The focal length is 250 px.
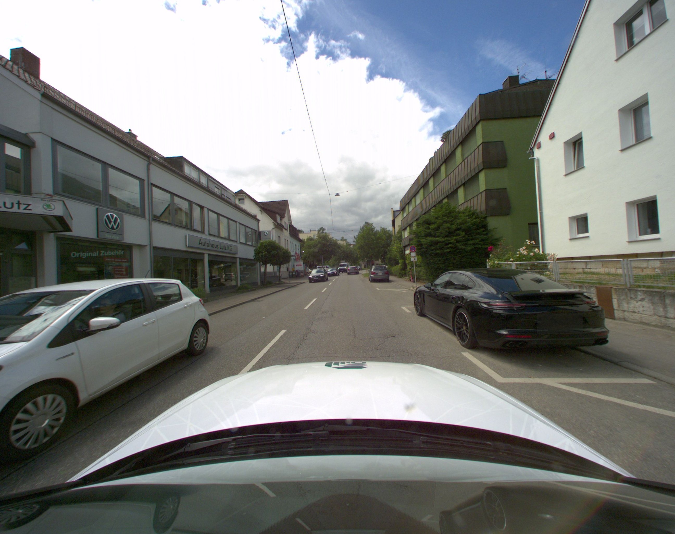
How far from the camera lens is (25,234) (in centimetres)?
819

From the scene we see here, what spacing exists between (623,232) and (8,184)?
19229 mm

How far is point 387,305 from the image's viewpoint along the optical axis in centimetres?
920

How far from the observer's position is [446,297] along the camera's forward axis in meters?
5.45

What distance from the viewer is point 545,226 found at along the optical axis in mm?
10738

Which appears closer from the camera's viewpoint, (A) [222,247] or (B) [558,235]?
(B) [558,235]

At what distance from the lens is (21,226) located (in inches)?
303

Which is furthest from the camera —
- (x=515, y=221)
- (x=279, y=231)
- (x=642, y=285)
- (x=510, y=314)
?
(x=279, y=231)

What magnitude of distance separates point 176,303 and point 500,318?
528cm

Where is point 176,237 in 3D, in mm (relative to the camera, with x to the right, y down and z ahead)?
(-9784, -1601, 14944)

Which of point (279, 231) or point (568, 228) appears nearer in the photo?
point (568, 228)

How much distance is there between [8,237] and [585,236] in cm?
1929

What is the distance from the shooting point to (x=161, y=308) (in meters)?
3.91

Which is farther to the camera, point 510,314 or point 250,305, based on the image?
point 250,305

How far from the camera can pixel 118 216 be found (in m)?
11.1

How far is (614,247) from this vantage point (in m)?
8.04

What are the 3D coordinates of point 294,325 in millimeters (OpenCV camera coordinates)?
(-1261, 1551, 6694)

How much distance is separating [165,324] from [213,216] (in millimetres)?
17723

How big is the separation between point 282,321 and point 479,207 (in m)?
14.1

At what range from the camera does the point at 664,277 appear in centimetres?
478

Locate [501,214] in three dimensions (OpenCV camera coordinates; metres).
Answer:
(9.45, -2.96, 14.99)

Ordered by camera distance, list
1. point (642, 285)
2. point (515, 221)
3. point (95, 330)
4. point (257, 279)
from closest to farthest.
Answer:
1. point (95, 330)
2. point (642, 285)
3. point (515, 221)
4. point (257, 279)

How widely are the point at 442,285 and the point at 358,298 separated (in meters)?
5.73
